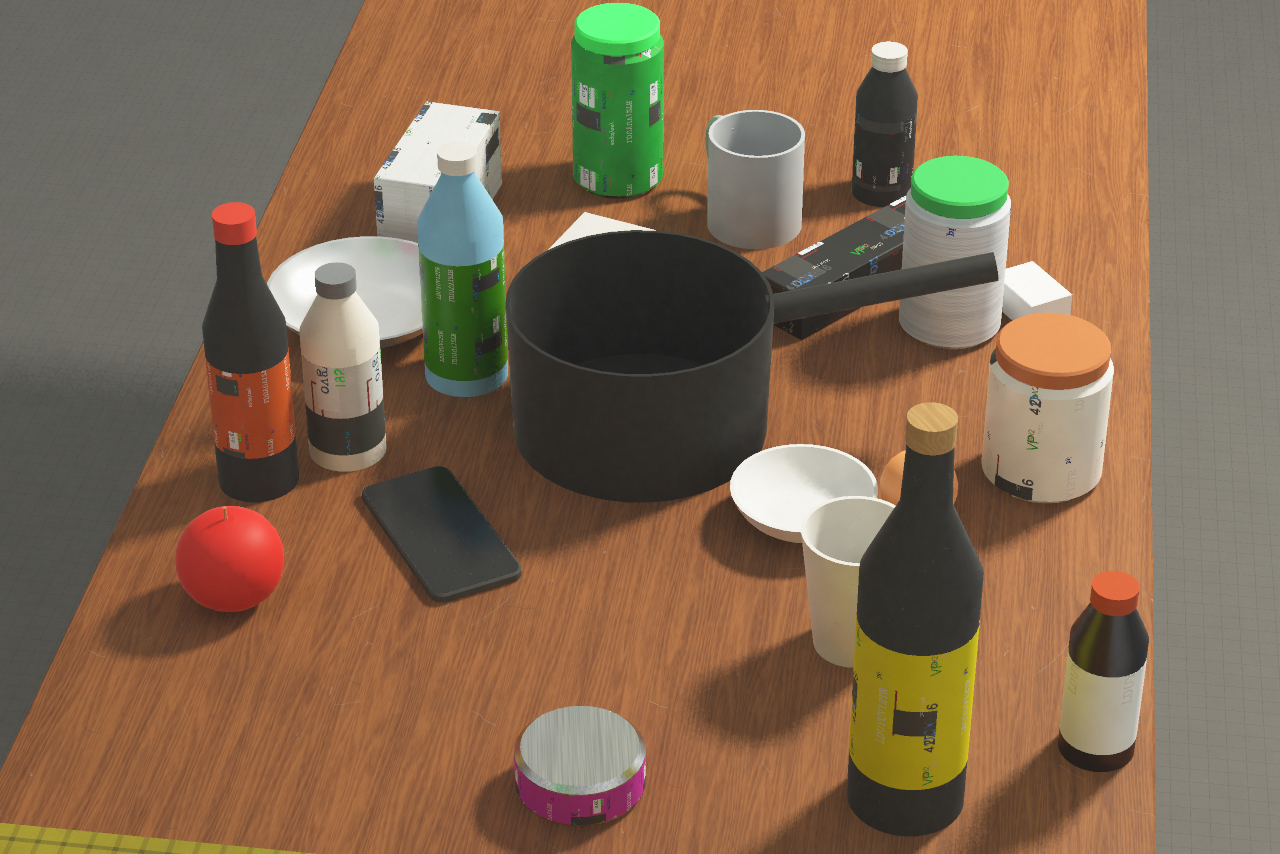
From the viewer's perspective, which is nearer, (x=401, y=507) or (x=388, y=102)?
(x=401, y=507)

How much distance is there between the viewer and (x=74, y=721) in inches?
75.51

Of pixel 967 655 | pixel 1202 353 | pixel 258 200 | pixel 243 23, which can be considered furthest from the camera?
pixel 243 23

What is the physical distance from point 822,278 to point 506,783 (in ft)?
1.954

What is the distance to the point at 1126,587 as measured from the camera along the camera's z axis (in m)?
1.816

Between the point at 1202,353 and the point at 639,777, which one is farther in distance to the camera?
the point at 1202,353

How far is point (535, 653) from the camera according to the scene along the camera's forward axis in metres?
1.975

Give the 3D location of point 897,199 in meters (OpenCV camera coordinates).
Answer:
(0.221, -0.195, 2.458)

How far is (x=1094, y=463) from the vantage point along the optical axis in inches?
82.86

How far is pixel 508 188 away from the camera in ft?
8.152

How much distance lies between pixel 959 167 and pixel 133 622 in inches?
28.91

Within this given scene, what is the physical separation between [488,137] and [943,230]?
432 mm

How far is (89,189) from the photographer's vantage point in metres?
4.012

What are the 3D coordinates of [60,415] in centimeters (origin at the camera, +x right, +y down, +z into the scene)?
(-72.1, -1.4, 356.5)

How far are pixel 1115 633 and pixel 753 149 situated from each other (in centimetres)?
74.8

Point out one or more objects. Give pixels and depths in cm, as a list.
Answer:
- mug [755, 178]: 236.4 cm
- bowl [795, 485]: 212.2 cm

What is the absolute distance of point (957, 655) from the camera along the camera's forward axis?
5.737 feet

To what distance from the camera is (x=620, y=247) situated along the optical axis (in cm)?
221.3
